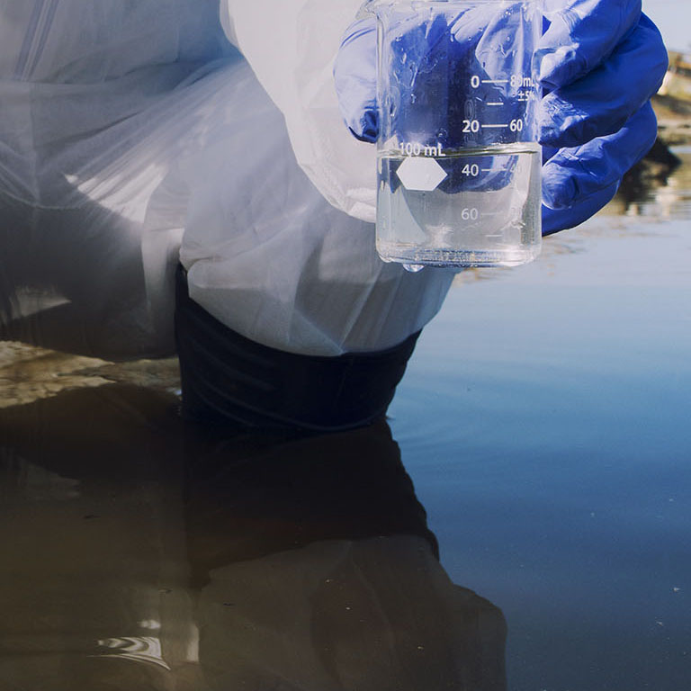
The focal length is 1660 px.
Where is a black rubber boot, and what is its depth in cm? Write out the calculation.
Position in the image: (276, 378)
Opposite edges: (179, 356), (391, 398)
Apparent size = √((391 − 179)² + (398 − 356)²) = 216 px
Actual size ≈ 14.5 cm
Depth = focal length × actual size ÷ apparent size = 1660 × 14.5 ÷ 216 = 111.4 cm
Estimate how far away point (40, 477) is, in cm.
105.4
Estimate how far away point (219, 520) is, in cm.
97.4
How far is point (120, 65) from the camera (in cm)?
115.3
